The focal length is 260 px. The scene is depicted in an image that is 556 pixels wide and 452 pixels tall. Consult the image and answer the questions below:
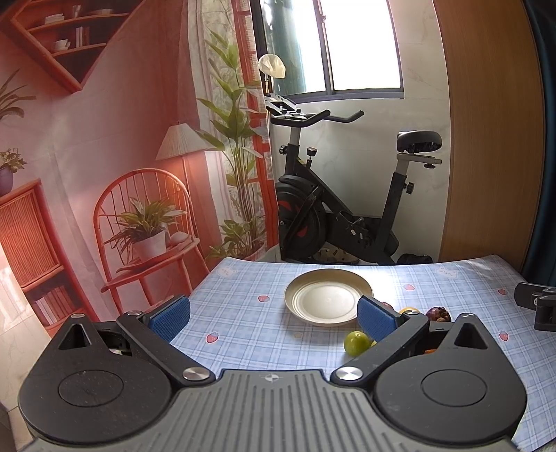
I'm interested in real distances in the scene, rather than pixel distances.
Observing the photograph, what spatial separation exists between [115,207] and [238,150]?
0.606 meters

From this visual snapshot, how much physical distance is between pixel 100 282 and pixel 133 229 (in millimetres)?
228

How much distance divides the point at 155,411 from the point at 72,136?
2.874ft

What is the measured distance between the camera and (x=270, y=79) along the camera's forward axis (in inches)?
62.84

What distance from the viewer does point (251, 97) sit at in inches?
43.71

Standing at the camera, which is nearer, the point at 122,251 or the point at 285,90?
the point at 122,251

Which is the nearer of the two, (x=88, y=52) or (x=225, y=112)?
(x=88, y=52)

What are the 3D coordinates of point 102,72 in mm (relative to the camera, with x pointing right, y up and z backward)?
(-560, 531, -587)

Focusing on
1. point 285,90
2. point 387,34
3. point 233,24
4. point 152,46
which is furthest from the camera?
point 285,90

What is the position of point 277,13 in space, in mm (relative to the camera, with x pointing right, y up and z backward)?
(36, 1632, -1406)

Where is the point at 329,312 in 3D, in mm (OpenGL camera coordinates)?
(119, -165, -520)

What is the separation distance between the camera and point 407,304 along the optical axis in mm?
501

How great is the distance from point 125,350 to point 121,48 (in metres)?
0.975

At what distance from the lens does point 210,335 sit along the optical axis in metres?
0.500

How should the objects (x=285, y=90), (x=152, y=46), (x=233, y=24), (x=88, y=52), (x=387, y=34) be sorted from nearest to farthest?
(x=88, y=52) < (x=152, y=46) < (x=233, y=24) < (x=387, y=34) < (x=285, y=90)

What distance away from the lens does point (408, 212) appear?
4.358 feet

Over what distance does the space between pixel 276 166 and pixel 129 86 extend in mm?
1057

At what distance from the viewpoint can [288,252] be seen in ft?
5.191

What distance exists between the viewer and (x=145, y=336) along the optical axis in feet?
0.246

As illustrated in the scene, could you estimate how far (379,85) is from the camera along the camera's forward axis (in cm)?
126.9

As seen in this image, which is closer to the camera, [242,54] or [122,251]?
[122,251]

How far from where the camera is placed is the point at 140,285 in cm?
88.9

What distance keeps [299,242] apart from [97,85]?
1.296 m
